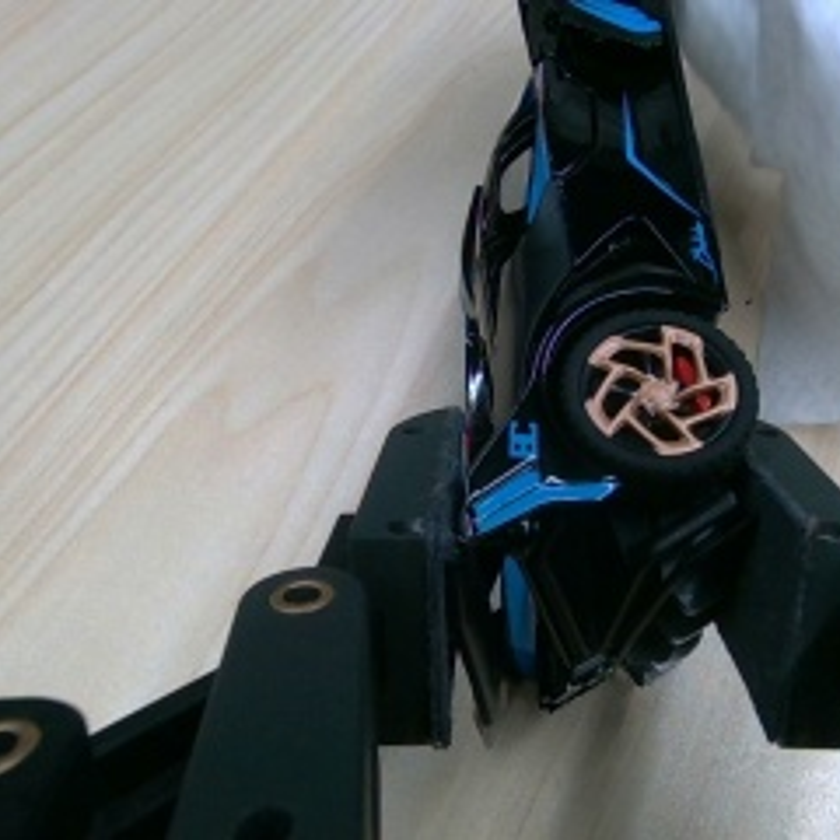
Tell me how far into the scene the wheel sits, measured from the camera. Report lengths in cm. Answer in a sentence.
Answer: I'd say 7.2 centimeters.
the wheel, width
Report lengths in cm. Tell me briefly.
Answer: roughly 1.9 centimeters
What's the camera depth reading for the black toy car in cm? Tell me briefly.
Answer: Close to 7.2 centimeters.
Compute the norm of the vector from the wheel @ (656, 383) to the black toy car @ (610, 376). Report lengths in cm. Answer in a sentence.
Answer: That's roughly 0.4 centimeters.
